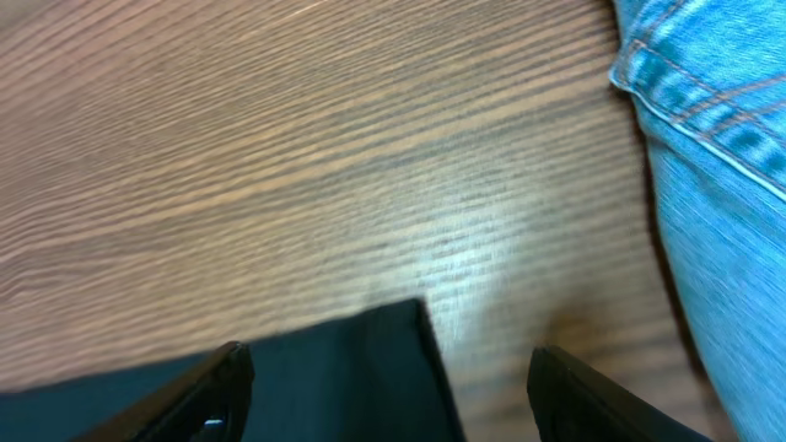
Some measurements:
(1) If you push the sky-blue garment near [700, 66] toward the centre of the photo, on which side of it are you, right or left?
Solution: right
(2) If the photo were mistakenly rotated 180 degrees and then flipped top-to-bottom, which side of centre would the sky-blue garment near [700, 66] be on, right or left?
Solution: left
